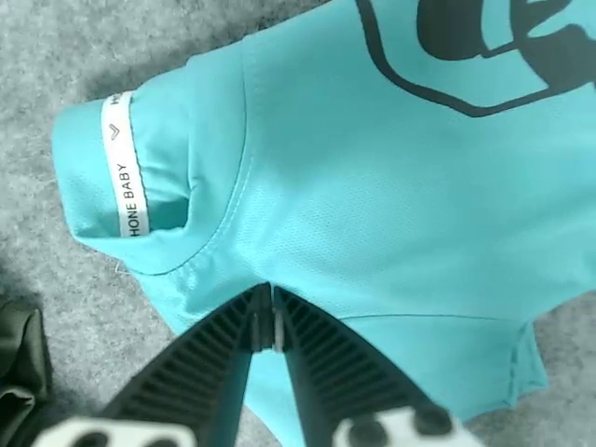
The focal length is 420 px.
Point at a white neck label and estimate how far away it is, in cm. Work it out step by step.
Pixel: (126, 168)
Endpoints: (115, 95), (132, 236)
Apparent size = √((132 − 115)² + (236 − 95)²) = 142 px
Real size ≈ 4.9 cm
Distance from the camera = focal length × real size ÷ apparent size = 420 × 4.9 ÷ 142 = 14.5 cm
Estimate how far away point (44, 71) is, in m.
0.162
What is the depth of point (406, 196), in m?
0.165
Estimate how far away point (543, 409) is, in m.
0.207
